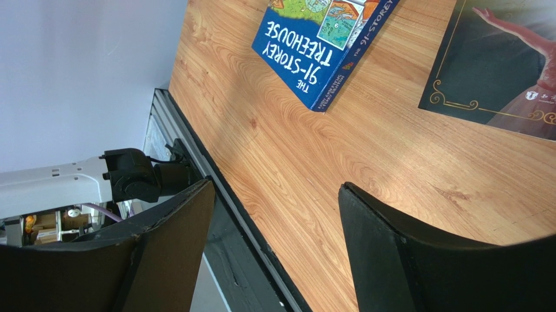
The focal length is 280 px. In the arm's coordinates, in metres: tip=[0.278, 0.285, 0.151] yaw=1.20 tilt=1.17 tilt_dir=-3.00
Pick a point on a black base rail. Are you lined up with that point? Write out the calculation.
Black base rail: at (228, 215)
Going straight down, the gripper lands at: (396, 179)
Offset right in the image ≈ -0.280 m
Offset up in the image ≈ -0.064 m
Image right, in the arm's axes = (cos(yaw), sin(yaw)) = (cos(1.20), sin(1.20)) = (0.362, 0.932)
Image up, in the arm's axes = (-sin(yaw), cos(yaw)) = (-0.932, 0.362)
Move = offset right * image right + offset up * image up = -0.280 * (0.362, 0.932) + (-0.064) * (-0.932, 0.362) = (-0.042, -0.284) m
Target = tip + move = (0.278, 0.285) + (-0.042, -0.284) = (0.236, 0.001) m
Length of the move = sqrt((-0.042)^2 + (-0.284)^2) = 0.287 m
Lined up (within 0.02 m)? 0.287 >= 0.02, so no
